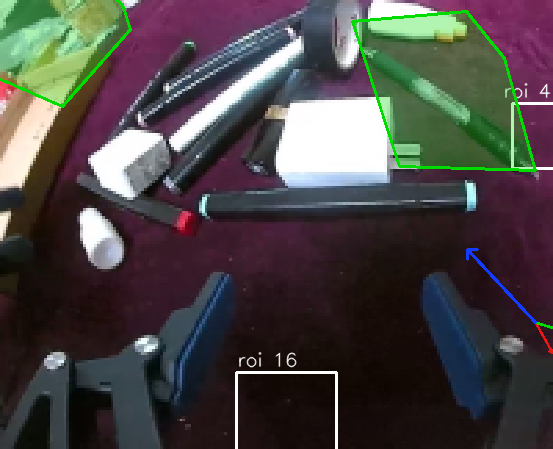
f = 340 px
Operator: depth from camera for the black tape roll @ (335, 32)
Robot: 175 millimeters.
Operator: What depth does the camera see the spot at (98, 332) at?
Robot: 200 millimeters.
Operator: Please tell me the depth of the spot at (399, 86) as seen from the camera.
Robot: 189 millimeters.
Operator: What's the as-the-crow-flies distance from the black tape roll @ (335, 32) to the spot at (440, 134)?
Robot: 88 millimeters.
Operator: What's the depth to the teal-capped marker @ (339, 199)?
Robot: 160 millimeters.
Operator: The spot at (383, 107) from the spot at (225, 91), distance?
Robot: 123 millimeters.
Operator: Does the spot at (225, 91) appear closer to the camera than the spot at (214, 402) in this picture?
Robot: No.
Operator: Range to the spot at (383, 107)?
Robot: 154 millimeters.
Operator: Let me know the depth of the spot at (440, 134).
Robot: 166 millimeters.
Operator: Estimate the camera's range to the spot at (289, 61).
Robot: 219 millimeters.
